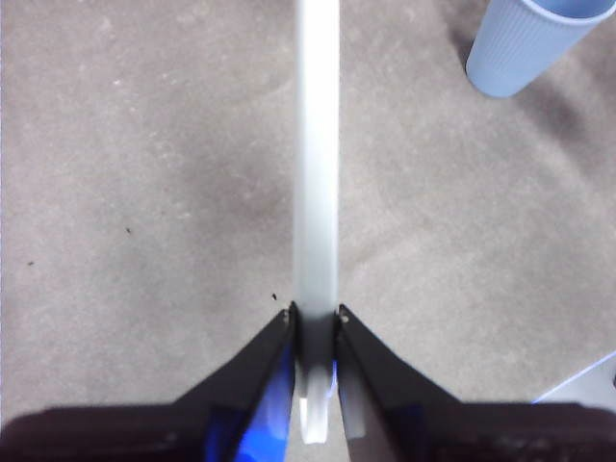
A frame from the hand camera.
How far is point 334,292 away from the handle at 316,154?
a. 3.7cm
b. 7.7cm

a.

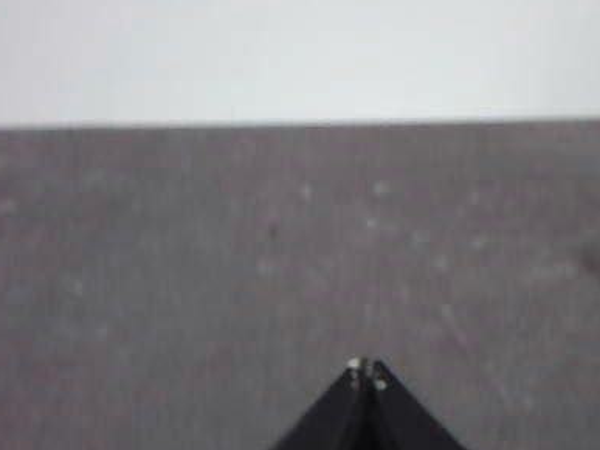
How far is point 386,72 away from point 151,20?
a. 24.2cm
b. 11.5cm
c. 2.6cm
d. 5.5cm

a.

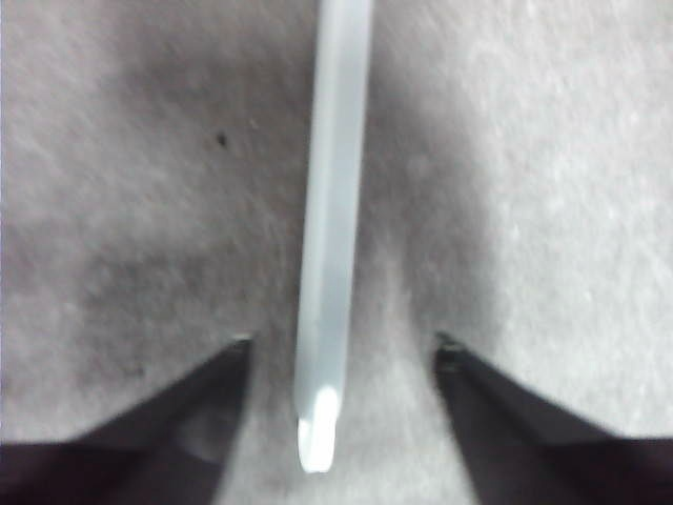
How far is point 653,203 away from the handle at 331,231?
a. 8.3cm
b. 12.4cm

b.

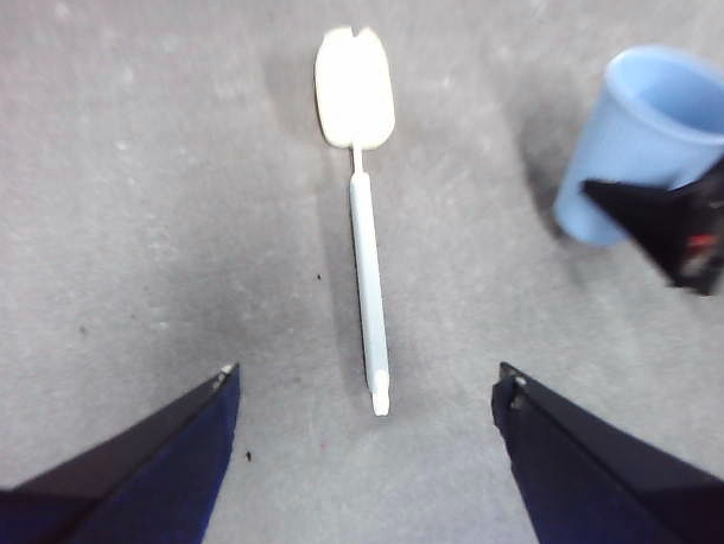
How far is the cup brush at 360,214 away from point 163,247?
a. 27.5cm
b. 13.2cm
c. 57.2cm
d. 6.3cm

b.

